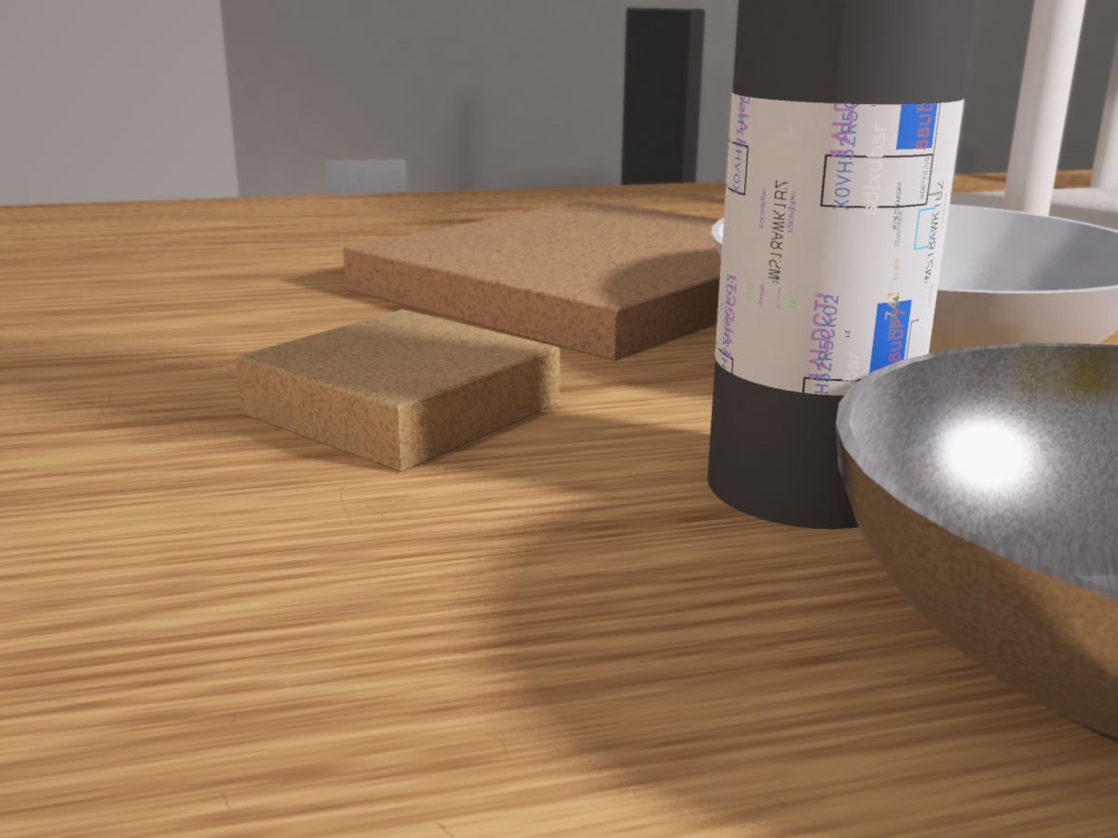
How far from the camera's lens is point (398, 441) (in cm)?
33.2

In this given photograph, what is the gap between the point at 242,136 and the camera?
5.307 m

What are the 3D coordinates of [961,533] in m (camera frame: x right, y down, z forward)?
(0.071, 0.020, 0.190)

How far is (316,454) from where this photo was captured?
1.145 ft

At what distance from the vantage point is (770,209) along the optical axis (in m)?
0.280

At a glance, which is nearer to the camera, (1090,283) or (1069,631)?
(1069,631)

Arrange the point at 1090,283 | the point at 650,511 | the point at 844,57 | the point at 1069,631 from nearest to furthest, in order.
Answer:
the point at 1069,631 → the point at 844,57 → the point at 650,511 → the point at 1090,283

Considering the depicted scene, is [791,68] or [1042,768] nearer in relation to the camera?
[1042,768]

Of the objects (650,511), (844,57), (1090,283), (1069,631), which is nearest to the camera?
(1069,631)

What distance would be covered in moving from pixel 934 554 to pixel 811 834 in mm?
55

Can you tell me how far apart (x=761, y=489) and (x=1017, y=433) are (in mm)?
71

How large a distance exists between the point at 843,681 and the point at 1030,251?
0.318 m

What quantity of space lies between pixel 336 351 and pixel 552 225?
0.243 metres

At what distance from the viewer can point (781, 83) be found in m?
0.269

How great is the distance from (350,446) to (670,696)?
0.157 metres

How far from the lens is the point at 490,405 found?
0.363 m

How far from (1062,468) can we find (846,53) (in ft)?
0.419

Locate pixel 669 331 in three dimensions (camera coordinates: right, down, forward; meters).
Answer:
(0.048, -0.038, 0.468)

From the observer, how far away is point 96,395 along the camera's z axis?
0.399m

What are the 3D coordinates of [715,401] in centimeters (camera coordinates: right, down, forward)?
(4.6, -0.5, 31.8)

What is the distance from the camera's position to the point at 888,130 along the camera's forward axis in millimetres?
264

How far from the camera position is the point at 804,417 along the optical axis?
0.960ft

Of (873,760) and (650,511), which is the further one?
(650,511)
